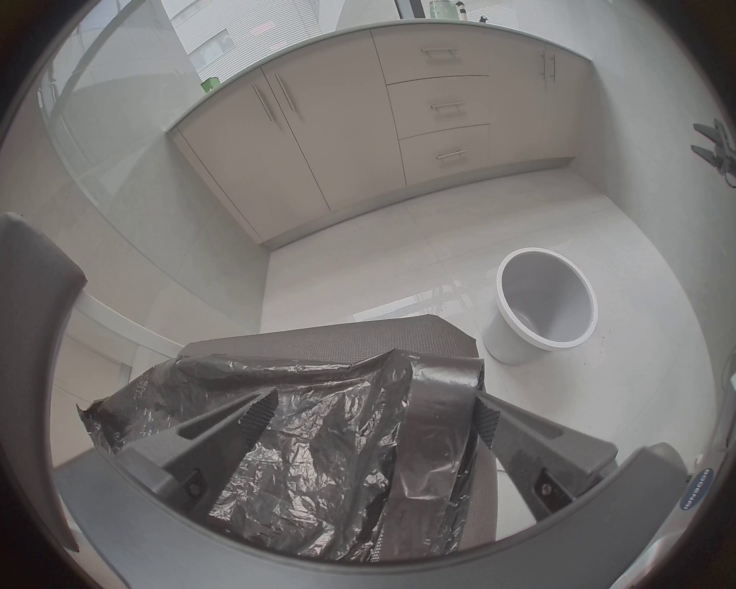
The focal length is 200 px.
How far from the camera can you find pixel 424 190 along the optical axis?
0.937 meters

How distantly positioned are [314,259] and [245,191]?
436 mm

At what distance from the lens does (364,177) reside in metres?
0.787

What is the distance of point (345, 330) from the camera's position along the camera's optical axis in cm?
15.8

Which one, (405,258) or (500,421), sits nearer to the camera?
(500,421)

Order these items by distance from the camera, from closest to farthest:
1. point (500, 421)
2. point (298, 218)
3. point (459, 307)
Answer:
point (500, 421) < point (459, 307) < point (298, 218)

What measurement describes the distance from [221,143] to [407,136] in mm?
726

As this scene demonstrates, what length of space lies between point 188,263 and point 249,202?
0.399 meters

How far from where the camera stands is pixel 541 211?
2.331 feet

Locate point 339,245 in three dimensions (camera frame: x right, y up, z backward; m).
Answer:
(-0.133, 0.228, -0.911)

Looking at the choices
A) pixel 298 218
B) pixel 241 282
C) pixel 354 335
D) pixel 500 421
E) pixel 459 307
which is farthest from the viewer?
pixel 298 218

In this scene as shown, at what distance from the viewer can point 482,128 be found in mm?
645

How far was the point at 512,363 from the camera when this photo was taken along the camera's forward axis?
443 millimetres

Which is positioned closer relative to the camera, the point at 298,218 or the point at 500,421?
the point at 500,421

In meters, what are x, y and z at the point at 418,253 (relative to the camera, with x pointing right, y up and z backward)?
(0.198, 0.164, -0.765)

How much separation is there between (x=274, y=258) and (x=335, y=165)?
0.576 m

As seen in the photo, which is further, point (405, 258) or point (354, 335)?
point (405, 258)

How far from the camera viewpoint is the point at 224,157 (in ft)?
1.845

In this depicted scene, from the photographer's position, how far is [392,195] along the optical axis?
3.068 ft

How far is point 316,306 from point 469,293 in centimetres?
55.5

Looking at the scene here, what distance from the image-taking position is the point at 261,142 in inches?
22.49

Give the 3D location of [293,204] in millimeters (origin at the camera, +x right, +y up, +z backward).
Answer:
(-333, 404, -817)

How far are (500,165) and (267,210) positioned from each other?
4.017ft
